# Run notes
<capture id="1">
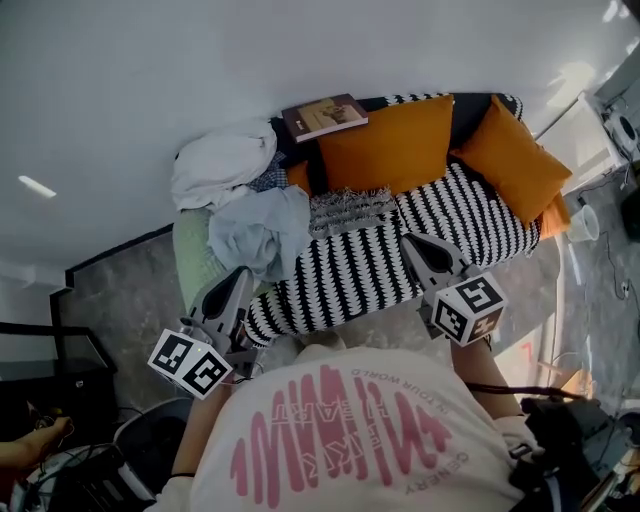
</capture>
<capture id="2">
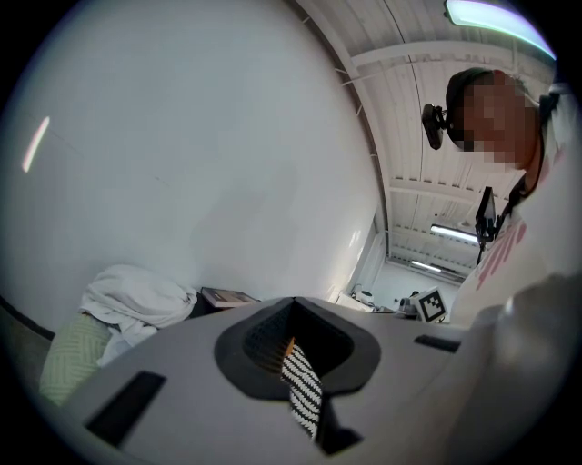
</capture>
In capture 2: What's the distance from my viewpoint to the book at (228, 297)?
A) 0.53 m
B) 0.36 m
A
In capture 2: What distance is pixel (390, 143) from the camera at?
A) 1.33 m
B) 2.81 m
A
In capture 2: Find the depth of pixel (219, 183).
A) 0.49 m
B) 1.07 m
A
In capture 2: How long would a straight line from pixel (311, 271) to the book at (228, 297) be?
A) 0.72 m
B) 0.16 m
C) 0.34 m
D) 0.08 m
A
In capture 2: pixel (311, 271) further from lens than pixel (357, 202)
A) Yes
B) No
B
